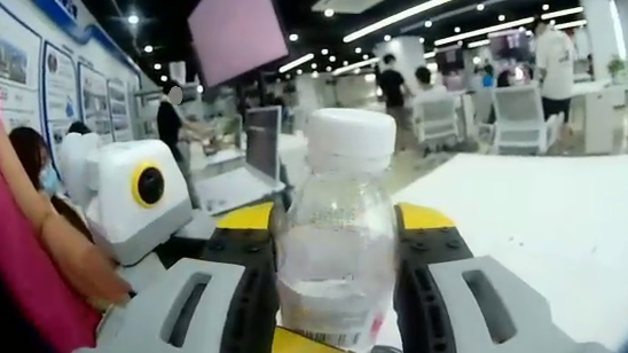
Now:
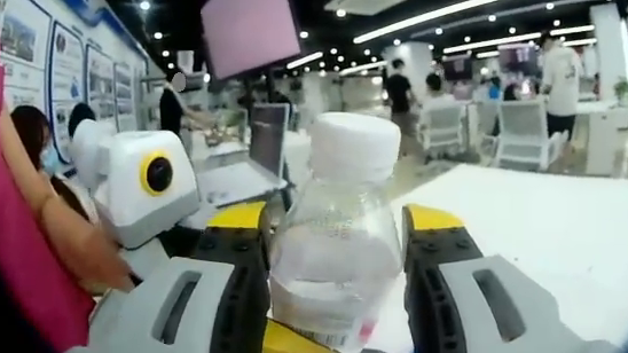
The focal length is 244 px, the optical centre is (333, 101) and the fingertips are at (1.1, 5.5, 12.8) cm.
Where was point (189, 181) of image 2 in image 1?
[181, 191]
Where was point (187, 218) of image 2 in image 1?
[183, 228]
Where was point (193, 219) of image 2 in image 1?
[189, 228]
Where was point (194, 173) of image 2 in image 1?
[187, 182]
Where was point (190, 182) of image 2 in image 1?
[182, 192]
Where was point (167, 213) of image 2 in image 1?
[162, 225]
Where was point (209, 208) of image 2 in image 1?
[204, 216]
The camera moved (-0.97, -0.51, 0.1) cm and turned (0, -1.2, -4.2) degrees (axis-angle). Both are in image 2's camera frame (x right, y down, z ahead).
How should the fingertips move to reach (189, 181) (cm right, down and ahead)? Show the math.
Same point in image 1: (181, 191)
Lens distortion: too large to triangulate
Depth by eye ≈ 13.6 cm
Right of the camera ≈ -9.6 cm
Down from the camera ≈ 5.4 cm
From the fingertips = (right, down, depth) - fingertips = (-9.6, 5.4, 13.6) - (1.1, 5.5, 12.8) = (-10.7, -0.1, 0.8) cm
Would the fingertips close on that exact spot? no
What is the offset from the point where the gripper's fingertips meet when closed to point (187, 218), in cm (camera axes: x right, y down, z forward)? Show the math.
Same point in image 1: (183, 228)
Lens distortion: too large to triangulate
Depth by eye ≈ 13.3 cm
Right of the camera ≈ -10.2 cm
Down from the camera ≈ 8.2 cm
From the fingertips = (right, down, depth) - fingertips = (-10.2, 8.2, 13.3) - (1.1, 5.5, 12.8) = (-11.3, 2.7, 0.5) cm
Would the fingertips close on that exact spot? no
